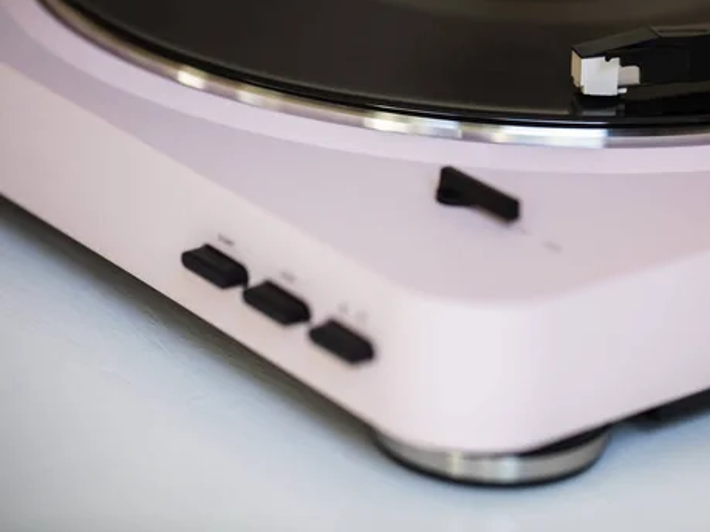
(1) distance from camera to the button row seen at (277, 303)? I need it in cm.
Solution: roughly 52.1 centimetres
(2) I want to know how far the black lever seen at (475, 195) is from the metal foot seen at (503, 464). I need it in cm.
Solution: roughly 6.2 centimetres
(3) How long is the metal foot seen at (503, 464) physically? I need it in cm.
Solution: roughly 4.9 centimetres
